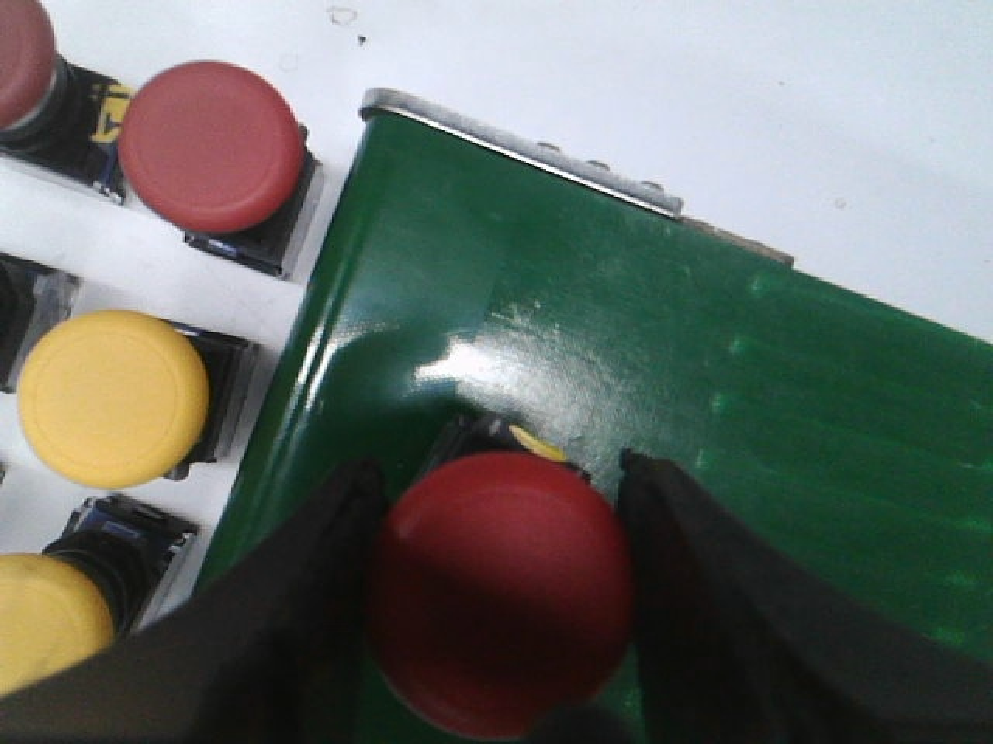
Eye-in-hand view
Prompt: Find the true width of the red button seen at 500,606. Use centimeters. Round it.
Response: approx. 4 centimeters

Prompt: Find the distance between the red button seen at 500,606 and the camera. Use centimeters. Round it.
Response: approx. 11 centimeters

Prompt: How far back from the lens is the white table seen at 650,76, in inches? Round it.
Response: approx. 10 inches

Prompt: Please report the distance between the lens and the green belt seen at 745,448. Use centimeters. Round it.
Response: approx. 19 centimeters

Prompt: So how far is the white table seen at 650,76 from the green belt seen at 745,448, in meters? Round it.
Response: approx. 0.14 meters

